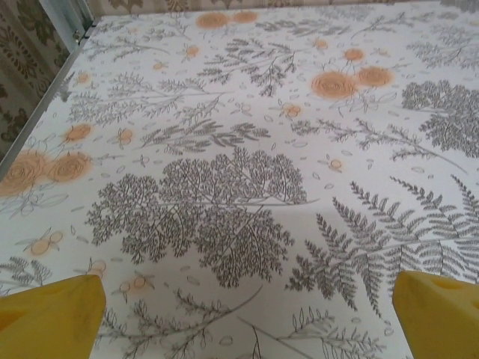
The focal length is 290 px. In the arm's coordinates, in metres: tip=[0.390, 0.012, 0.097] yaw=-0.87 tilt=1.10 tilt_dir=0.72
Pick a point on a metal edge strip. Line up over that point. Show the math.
Metal edge strip: at (5, 166)
Going straight down, the gripper lands at: (255, 332)
Gap right in the picture ≈ -0.202 m
Gap up in the picture ≈ 0.125 m
Picture right, in the arm's axes = (cos(yaw), sin(yaw)) = (cos(-0.87), sin(-0.87)) = (0.645, -0.764)
Picture up, in the arm's axes = (-sin(yaw), cos(yaw)) = (0.764, 0.645)
Move = gap right * picture right + gap up * picture up = -0.202 * (0.645, -0.764) + 0.125 * (0.764, 0.645) = (-0.035, 0.235) m
Goal = tip + move = (0.390, 0.012) + (-0.035, 0.235) = (0.355, 0.247) m
Length of the move = sqrt((-0.035)^2 + 0.235^2) = 0.238 m
Lined up already (within 0.02 m)? 0.238 >= 0.02, so no
